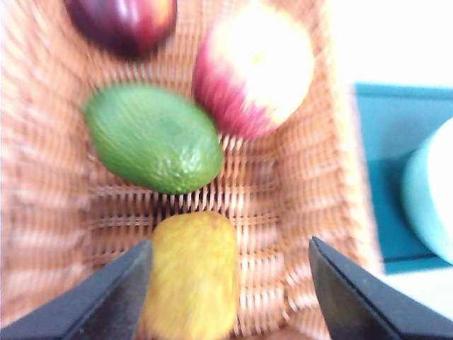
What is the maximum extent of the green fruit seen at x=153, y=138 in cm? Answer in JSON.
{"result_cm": 8.5}
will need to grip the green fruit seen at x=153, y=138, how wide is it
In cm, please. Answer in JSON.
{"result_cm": 5.8}
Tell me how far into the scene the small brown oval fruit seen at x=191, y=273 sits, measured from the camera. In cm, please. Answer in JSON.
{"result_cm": 16.3}
